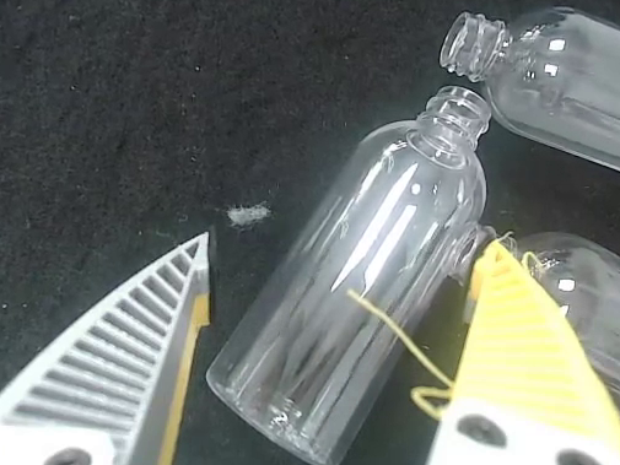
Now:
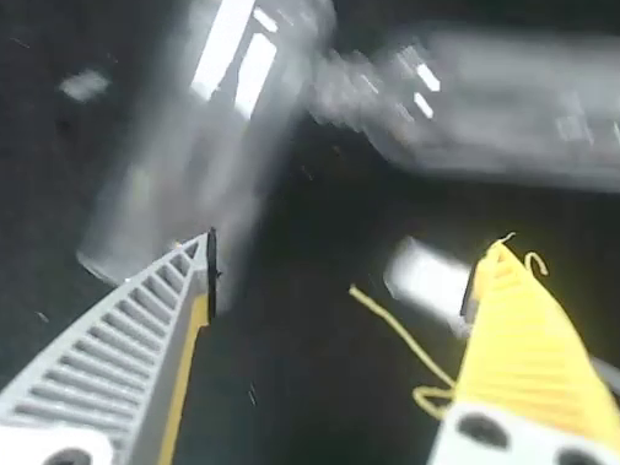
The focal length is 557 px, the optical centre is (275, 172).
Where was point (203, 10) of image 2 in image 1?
[369, 172]
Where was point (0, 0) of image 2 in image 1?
[195, 115]
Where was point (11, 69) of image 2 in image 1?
[185, 177]
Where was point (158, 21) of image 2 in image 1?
[327, 171]
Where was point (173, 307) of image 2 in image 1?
on the gripper
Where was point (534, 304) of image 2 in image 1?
on the gripper
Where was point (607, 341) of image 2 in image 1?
out of view
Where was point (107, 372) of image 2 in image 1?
on the gripper
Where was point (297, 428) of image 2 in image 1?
out of view
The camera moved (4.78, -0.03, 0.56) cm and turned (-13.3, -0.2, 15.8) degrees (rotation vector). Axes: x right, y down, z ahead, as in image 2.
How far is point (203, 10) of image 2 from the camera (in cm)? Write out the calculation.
Same point in image 1: (369, 172)
Lens distortion: small
Corrected for the turn = (369, 172) rotated by (13.3, 0.2, -15.8) degrees = (352, 15)
Shift in x = 352 − 203 = 149 px
Pixels from centre = 352 − 275 = 77 px
Depth = (focal length × move right − pixels from centre × move ahead) ÷ shift = (557 × 4.78 − 77 × 0.56) ÷ 149 = (2662.46 − 43.12) ÷ 149 = 2619.34 ÷ 149 = 17.6 cm
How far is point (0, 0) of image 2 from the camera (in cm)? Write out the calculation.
Same point in image 1: (195, 115)
Lens distortion: small
Corrected for the turn = (195, 115) rotated by (13.3, 0.2, -15.8) degrees = (162, 6)
Shift in x = 162 − 0 = 162 px
Pixels from centre = 162 − 275 = -113 px
Depth = (focal length × move right − pixels from centre × move ahead) ÷ shift = (557 × 4.78 − (-113) × 0.56) ÷ 162 = (2662.46 − (-63.28)) ÷ 162 = 2725.74 ÷ 162 = 16.8 cm
